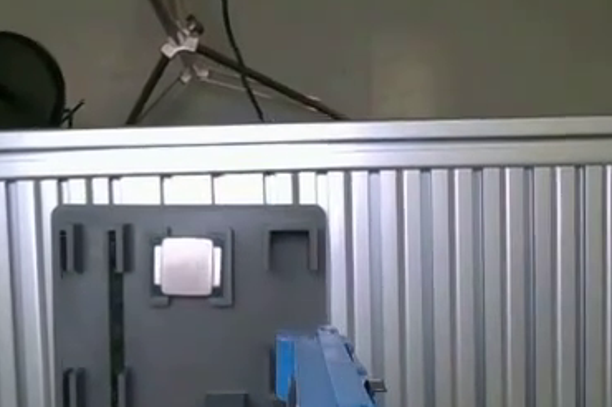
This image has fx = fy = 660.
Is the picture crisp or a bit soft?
A bit soft and blurry.
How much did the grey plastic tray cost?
I can't tell the tray's price from a photo.
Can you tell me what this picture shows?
A grey moulded tray holding a square silvery piece sits on a ridged metal surface, with a blue gripper part at the bottom and tripod-like legs on the floor behind.
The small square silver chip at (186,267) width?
Approx. 5.1 centimeters.
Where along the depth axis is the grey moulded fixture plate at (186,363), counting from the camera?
Approx. 49.2 centimeters.
